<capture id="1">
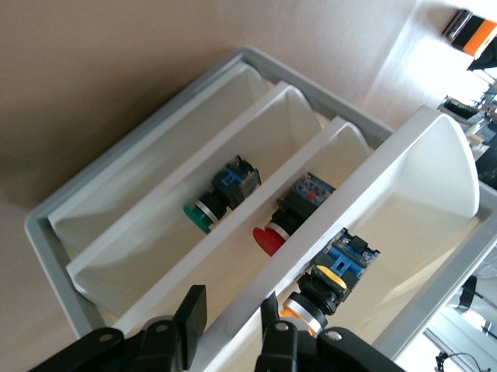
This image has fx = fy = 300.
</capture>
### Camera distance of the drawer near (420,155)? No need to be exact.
about 8 in

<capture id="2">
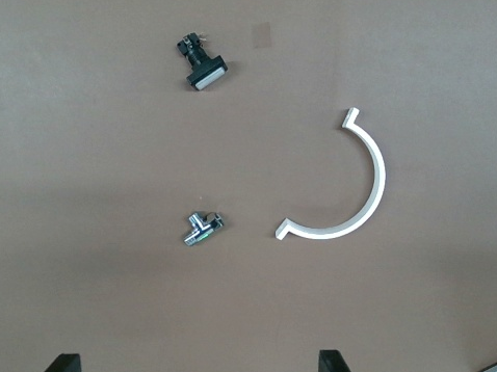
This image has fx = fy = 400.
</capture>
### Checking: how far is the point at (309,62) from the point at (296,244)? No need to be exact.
about 9 in

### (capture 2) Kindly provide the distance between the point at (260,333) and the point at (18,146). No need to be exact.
about 17 in

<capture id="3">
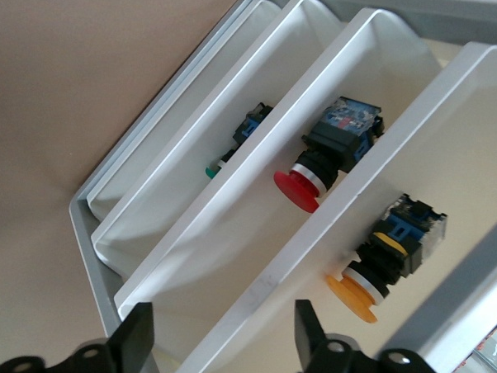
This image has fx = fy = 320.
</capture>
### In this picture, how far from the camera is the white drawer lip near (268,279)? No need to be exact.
about 7 in

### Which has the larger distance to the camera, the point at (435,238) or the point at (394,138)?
the point at (435,238)

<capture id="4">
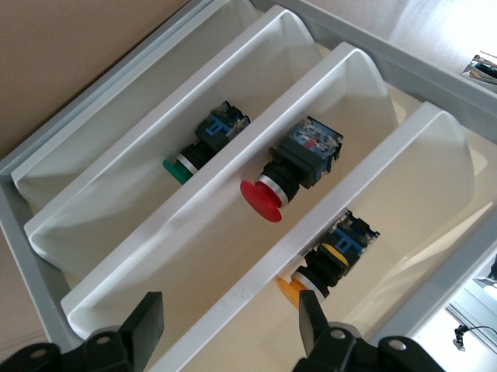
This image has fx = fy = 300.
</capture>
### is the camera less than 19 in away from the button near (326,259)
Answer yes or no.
yes

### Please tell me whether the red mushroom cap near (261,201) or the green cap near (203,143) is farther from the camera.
the green cap

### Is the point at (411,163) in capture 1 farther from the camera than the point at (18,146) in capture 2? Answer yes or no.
no

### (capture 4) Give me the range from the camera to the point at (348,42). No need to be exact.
about 8 in

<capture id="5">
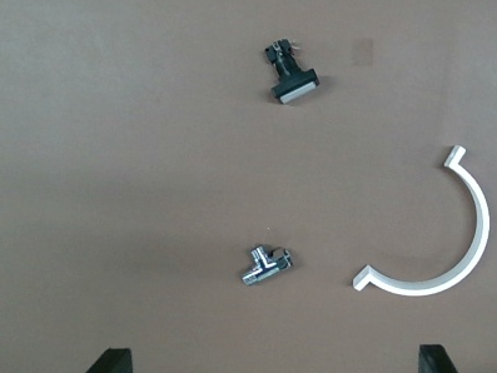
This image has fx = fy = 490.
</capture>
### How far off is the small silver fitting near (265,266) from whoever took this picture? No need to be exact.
about 21 in

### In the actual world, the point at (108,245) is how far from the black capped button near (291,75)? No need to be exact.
about 11 in

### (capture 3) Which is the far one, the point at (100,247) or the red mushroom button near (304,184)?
the point at (100,247)

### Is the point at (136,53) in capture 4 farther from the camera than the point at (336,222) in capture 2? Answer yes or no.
no

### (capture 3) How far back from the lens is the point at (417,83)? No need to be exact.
about 9 in

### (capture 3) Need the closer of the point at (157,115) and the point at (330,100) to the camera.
the point at (330,100)

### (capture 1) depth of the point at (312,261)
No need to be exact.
about 7 in

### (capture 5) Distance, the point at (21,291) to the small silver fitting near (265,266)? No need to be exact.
about 12 in

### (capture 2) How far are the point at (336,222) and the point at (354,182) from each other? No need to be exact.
about 2 in

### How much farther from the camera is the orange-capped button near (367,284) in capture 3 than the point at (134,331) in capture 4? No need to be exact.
3 in

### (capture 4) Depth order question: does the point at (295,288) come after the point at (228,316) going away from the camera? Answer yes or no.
yes

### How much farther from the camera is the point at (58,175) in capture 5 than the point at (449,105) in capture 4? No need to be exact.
16 in

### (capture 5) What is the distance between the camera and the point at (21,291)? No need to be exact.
about 24 in

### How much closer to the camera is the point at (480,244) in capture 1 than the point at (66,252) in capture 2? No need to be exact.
14 in

